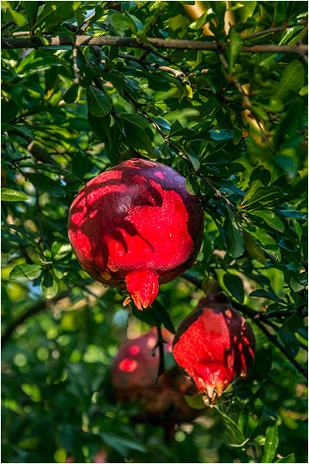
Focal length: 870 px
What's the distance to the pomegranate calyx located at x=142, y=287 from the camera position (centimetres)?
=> 63.3 cm
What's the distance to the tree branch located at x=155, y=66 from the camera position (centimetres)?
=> 61.8 cm
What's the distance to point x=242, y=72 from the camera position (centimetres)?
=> 55.5 cm
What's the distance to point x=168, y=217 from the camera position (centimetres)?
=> 62.2 cm
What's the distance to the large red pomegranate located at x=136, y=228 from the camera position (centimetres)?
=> 61.6 cm
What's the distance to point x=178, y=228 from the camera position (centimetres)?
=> 62.7 cm
